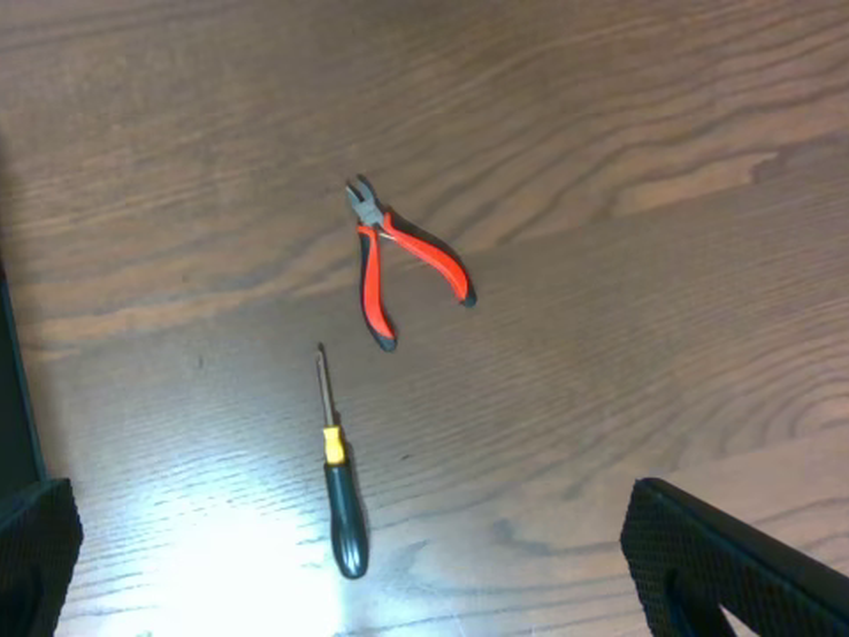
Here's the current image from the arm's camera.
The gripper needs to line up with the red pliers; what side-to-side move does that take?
0.020 m right.
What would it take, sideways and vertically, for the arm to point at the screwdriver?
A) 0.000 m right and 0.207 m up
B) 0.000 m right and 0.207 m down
B) 0.000 m right and 0.207 m down
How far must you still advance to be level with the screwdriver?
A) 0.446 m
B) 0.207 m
B) 0.207 m
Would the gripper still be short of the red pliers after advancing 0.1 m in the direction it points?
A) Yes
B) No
A) Yes
